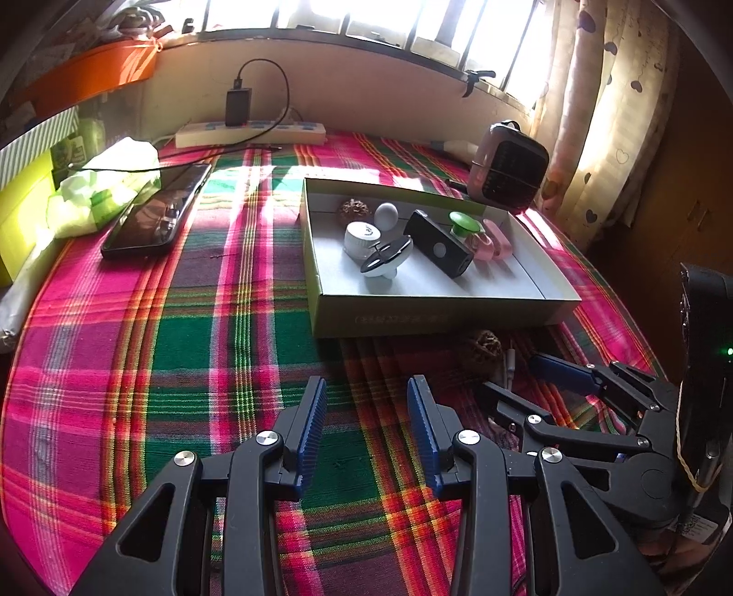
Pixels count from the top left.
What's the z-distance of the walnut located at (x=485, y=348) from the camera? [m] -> About 0.156 m.
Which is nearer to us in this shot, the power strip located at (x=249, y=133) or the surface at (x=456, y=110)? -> The power strip located at (x=249, y=133).
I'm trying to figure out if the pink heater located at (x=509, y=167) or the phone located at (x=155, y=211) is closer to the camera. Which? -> The phone.
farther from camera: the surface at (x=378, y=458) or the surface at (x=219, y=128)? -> The surface at (x=219, y=128).
